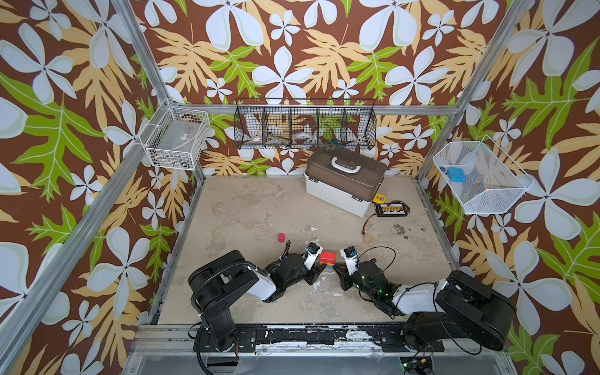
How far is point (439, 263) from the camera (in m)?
0.932
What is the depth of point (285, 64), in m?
0.826
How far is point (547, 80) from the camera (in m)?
0.619
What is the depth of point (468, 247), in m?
0.923
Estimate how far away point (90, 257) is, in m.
0.595
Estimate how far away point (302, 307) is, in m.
0.823
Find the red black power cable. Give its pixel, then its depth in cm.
(362, 232), 100.9 cm
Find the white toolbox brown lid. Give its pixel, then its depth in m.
(347, 180), 0.964 m
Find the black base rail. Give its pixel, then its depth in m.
(390, 337), 0.755 m
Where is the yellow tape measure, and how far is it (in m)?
(379, 198), 1.112 m
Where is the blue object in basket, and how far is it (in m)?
(457, 174), 0.872 m
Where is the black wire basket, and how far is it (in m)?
(264, 123), 0.980 m
